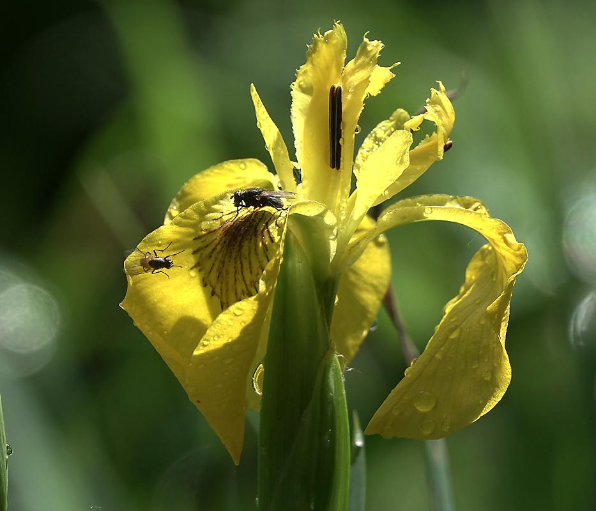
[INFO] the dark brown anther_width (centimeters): 0.2
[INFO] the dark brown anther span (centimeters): 1.6
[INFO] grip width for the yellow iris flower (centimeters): 7.2
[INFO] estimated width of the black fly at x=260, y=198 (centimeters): 0.3
